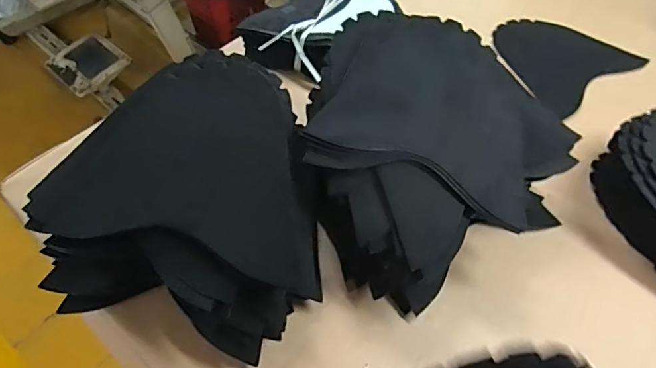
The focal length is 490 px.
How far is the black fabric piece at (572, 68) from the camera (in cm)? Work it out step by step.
Opposite edges: (508, 21), (635, 70)
Physical span ≈ 24.3 cm
Apparent span = sqrt((635 - 508)^2 + (70 - 21)^2) = 136 px
Distance from the camera = focal length * physical span / apparent span = 490 * 24.3 / 136 = 87.6 cm
